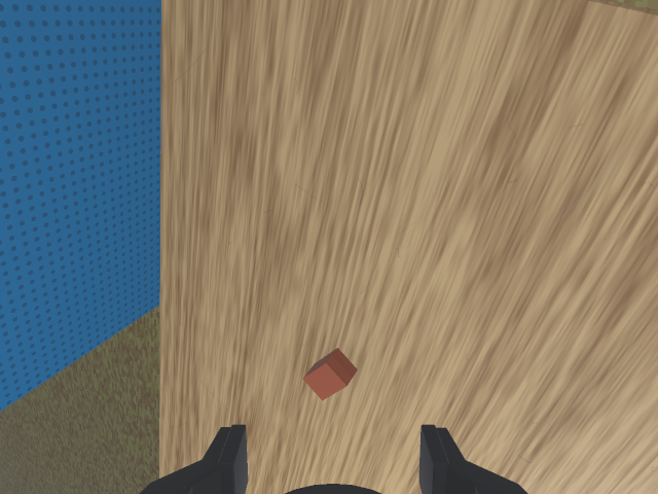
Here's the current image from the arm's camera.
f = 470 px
### need to line the fingers up with the spot at [303, 392], which way, left or right?
Left, no doubt.

### Left or right: where is the spot at [474, 242] relative to the jaws?
I'd say right.

### Fingertips to the spot at [366, 386]: how far?
The spot at [366, 386] is 193 mm away.

### how much to nudge the hand left or right for the block at [330, 374]
About 2 mm left, I think.

### Is the block at [330, 374] still farther away than 90 mm along the line the tool tip is pointing?
Yes.

### To get the spot at [474, 242] straight ahead of the gripper, up or down in its camera view?
Looks like up.

### remaining end effector advance to the spot at [474, 242]?
Approximately 117 mm.

